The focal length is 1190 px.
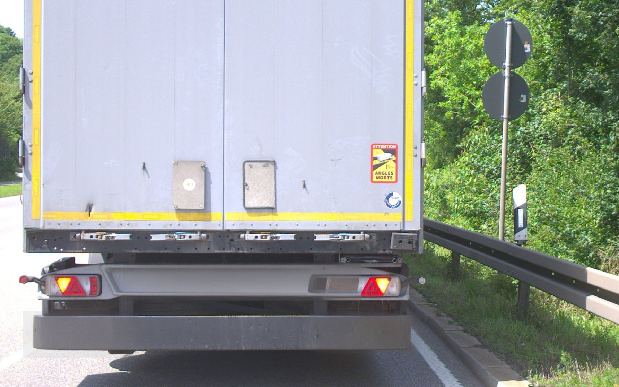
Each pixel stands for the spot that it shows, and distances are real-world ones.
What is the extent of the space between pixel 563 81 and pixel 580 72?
2.30 feet

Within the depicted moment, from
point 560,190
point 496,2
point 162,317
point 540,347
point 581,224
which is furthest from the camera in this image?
point 496,2

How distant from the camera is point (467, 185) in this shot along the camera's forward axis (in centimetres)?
2841

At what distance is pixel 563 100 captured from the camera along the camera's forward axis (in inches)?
815

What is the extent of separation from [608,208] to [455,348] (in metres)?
6.50

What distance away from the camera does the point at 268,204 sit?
778cm

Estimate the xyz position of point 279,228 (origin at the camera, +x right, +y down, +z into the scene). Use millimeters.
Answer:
(-191, 215, 7462)

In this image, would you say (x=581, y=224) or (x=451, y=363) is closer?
(x=451, y=363)

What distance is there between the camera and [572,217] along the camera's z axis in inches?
690

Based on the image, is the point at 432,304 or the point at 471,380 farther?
the point at 432,304

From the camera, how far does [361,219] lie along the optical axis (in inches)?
295

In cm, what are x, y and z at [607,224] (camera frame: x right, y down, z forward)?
(408, 42, 1628)

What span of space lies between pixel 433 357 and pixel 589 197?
8291 mm

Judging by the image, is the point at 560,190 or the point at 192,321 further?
the point at 560,190

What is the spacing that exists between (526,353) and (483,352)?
44 cm

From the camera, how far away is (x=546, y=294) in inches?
434

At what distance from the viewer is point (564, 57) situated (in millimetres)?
21338

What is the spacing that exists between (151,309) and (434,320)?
13.4 feet

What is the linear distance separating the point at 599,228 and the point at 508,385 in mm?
8977

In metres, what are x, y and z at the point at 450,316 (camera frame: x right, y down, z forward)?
(1.37, 1.19, 11.54)

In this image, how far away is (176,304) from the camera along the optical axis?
8.37 metres

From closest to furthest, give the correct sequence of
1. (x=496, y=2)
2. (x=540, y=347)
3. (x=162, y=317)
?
(x=162, y=317), (x=540, y=347), (x=496, y=2)

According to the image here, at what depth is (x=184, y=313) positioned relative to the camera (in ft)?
28.0
